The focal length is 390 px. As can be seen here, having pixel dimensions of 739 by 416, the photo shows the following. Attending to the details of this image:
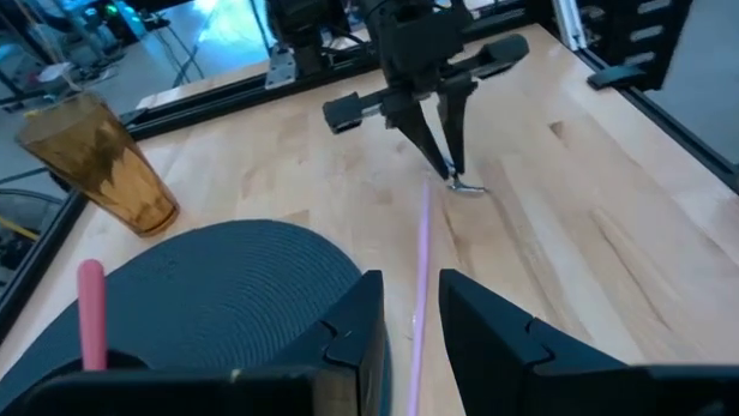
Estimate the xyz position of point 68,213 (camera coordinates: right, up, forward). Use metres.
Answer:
(-0.422, -0.008, 0.541)

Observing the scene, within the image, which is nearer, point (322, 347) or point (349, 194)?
point (322, 347)

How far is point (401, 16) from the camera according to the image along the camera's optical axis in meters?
0.326

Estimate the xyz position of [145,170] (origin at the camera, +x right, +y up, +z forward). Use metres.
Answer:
(-0.260, 0.043, 0.450)

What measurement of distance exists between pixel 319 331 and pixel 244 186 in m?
0.459

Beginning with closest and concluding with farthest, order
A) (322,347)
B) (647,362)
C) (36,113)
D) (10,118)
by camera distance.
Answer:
(322,347)
(647,362)
(36,113)
(10,118)

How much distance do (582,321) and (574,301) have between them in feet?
0.056

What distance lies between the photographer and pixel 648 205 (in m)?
0.331

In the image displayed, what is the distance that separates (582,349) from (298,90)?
0.633 m

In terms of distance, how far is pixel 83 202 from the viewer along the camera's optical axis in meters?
0.567

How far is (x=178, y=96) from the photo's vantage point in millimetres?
740

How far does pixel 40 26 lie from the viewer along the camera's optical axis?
3.556 m

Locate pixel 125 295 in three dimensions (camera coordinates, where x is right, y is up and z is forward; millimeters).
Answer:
(-260, -93, 409)

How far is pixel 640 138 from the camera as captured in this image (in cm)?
38.6

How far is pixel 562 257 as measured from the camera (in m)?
0.318

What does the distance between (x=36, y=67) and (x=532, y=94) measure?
4.721 meters

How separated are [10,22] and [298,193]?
447.4 cm

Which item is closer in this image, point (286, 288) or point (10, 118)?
point (286, 288)

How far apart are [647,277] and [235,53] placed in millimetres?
3302

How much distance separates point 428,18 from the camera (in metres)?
0.285

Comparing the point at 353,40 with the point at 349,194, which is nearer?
the point at 349,194

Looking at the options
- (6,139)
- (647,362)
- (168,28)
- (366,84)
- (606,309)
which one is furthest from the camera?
(168,28)

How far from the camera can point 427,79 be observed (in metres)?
0.329
